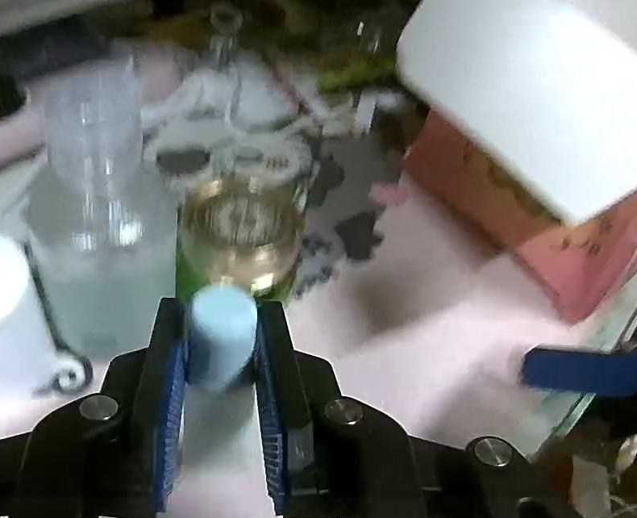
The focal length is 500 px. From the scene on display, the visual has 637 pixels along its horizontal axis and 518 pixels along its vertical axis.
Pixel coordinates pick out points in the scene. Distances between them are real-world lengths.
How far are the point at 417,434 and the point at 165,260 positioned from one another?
11.7 cm

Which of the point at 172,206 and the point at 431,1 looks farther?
the point at 431,1

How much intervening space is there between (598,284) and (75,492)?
0.786ft

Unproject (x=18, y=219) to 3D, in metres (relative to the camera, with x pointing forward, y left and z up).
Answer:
(0.205, 0.142, 0.016)

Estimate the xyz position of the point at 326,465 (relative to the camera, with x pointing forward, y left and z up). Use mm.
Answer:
(81, -3, -36)

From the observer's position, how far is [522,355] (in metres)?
0.22

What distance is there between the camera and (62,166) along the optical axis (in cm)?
11.4

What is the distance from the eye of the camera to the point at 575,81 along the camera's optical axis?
0.16 meters

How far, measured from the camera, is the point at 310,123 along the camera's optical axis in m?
0.30

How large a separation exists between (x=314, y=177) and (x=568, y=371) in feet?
0.55

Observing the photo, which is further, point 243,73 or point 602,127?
point 243,73

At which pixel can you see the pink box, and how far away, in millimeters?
(575, 91), 157 millimeters

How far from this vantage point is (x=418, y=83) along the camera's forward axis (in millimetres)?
200

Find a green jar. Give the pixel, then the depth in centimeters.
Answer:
[242,232], 17.0 centimeters

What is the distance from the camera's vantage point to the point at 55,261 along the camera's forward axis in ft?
0.42

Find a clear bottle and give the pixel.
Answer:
(101, 236)

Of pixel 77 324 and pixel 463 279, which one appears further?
pixel 463 279

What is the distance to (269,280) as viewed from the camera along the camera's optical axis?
177mm

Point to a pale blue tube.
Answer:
(222,337)

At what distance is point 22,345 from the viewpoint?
0.14 metres

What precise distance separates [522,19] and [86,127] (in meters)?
0.17
